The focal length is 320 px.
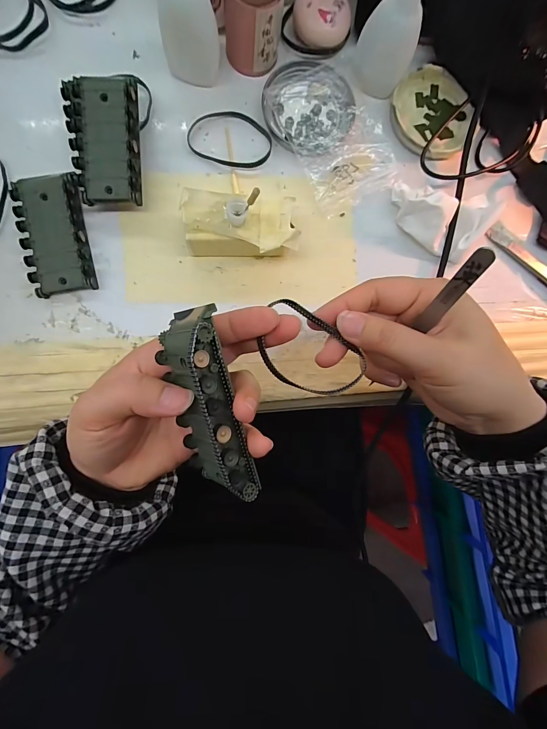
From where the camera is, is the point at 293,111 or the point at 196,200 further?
the point at 293,111

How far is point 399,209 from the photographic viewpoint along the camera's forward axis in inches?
11.02

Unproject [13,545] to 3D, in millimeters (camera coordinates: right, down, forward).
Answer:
(-162, 113, 201)

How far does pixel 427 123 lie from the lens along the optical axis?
11.58 inches

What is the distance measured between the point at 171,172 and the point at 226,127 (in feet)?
0.209

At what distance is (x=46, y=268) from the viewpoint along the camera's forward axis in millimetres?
246

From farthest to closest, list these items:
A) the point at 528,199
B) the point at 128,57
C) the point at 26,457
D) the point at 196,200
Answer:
the point at 528,199, the point at 128,57, the point at 196,200, the point at 26,457

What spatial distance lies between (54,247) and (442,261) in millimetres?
317

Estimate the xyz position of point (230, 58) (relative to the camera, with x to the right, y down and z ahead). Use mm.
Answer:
(-37, -263, 278)

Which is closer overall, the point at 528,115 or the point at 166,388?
the point at 166,388

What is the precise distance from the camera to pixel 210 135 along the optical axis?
275mm

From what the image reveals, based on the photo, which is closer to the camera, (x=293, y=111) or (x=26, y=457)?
(x=26, y=457)

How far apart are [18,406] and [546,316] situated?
17.71 inches

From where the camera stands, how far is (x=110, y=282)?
26.2 centimetres

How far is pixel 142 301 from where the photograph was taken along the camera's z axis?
0.866ft

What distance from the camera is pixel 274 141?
0.278m

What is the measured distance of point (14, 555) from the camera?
201mm

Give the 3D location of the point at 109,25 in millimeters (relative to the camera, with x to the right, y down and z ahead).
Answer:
(-137, -283, 270)

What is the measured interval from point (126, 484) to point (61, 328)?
13.8cm

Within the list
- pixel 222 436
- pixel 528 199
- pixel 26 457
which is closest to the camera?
pixel 222 436

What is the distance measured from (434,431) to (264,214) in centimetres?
20.9

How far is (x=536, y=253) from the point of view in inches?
11.88

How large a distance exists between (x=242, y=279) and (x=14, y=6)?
0.282m
